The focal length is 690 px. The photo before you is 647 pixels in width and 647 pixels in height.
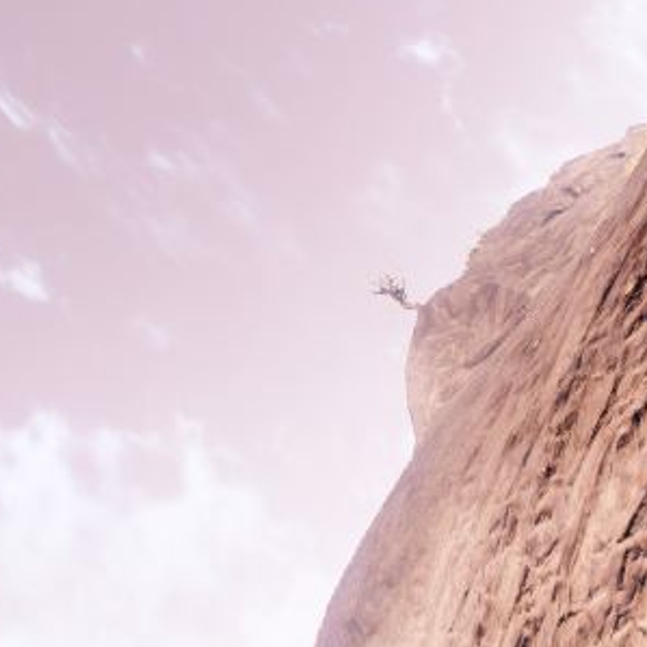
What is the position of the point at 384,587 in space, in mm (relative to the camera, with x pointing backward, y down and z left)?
(-18187, 6757, -1738)

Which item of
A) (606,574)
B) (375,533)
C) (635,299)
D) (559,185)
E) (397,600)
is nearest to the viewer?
(606,574)

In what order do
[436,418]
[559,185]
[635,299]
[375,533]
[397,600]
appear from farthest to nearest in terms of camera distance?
[559,185]
[436,418]
[375,533]
[397,600]
[635,299]

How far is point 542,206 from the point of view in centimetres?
3287

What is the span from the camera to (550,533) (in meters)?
8.64

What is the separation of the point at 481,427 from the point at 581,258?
4431mm

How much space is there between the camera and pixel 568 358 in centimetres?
1039

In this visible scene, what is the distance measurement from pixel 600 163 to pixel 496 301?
33.4 ft

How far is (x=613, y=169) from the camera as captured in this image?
98.9 ft

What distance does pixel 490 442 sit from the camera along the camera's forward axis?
1370 centimetres

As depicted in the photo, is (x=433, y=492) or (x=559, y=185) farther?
(x=559, y=185)

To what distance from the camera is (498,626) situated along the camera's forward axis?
9.88 m

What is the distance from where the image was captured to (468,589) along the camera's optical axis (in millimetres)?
12075

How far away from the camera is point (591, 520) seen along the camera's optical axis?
742cm

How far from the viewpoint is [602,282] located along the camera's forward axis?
32.6 feet

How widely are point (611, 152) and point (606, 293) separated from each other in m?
27.2

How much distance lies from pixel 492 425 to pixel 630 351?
6554 mm

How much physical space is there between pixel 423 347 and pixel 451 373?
3648 millimetres

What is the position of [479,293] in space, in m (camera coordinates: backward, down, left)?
(-30.65, -1.43, -7.28)

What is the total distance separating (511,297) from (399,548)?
1303 centimetres

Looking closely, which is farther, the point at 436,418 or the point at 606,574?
the point at 436,418

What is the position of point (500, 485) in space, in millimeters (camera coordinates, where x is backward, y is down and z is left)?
(-11927, 2810, -3190)

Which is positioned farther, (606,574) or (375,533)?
(375,533)
